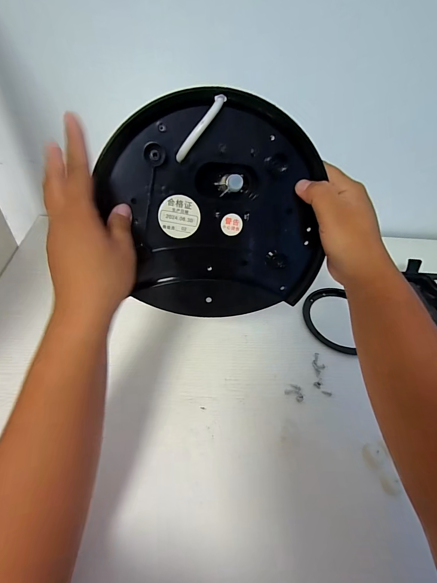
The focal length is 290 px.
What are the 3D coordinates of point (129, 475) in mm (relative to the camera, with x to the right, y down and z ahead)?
(-94, 194, 301)

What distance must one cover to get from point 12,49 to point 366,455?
0.715 metres

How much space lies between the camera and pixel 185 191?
10.32 inches

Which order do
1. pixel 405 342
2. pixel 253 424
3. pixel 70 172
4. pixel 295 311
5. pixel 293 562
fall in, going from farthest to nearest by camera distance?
pixel 295 311
pixel 253 424
pixel 293 562
pixel 405 342
pixel 70 172

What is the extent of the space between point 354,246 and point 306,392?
0.772 ft

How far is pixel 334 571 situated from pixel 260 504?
0.267ft

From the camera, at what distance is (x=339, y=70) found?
111.2 cm

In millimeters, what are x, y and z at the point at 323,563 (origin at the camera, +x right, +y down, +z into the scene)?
(100, 258, 273)

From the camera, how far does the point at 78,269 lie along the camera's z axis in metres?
0.204

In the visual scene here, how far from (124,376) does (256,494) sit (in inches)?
8.22

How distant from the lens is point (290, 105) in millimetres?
1205

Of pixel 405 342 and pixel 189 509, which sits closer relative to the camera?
pixel 405 342

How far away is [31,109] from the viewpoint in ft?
1.515

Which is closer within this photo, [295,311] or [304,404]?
[304,404]

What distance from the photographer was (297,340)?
1.517 feet

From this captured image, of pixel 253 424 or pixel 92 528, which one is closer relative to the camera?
pixel 92 528

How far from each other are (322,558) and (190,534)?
0.128 meters

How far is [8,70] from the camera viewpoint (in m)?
0.428

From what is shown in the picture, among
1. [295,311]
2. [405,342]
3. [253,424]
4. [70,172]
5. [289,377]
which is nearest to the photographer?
[70,172]

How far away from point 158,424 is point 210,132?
12.36 inches

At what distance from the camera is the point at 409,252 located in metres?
0.725

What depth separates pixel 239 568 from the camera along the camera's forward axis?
0.271 m

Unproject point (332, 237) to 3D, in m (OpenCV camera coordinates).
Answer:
(0.096, -0.045, 0.251)
